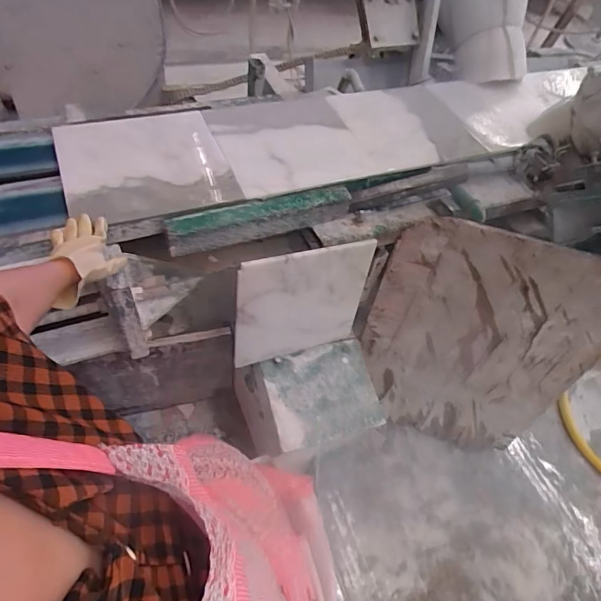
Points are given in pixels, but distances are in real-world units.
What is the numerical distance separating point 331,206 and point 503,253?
0.38 metres

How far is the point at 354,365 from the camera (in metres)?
1.12

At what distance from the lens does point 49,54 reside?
4.659 ft

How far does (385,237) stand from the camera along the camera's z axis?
939mm

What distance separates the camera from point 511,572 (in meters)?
1.18

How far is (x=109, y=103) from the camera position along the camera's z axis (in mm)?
1708

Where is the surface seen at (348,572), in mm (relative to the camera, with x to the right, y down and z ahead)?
(127, 721, 1167)

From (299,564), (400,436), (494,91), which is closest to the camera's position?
(299,564)

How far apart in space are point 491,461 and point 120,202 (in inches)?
49.17

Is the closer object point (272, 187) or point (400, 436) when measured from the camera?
point (272, 187)

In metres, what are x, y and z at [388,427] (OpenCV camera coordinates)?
(0.282, 0.405, 1.403)

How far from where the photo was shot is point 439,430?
1.35 metres

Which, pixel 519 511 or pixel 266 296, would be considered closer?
pixel 266 296

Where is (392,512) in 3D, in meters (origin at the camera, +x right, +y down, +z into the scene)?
(0.263, 0.602, 1.252)

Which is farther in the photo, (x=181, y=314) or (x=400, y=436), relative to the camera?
(x=400, y=436)

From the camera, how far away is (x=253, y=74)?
145.3cm

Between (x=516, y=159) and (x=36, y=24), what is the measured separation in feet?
4.79

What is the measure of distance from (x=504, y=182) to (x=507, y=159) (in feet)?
0.18

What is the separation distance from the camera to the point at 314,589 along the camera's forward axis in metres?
0.54

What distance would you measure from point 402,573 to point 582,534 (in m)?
0.59

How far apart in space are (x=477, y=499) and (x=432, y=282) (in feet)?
2.30

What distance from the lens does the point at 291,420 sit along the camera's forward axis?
1.00 m

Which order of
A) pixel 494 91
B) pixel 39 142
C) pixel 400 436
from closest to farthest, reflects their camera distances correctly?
pixel 39 142 → pixel 494 91 → pixel 400 436
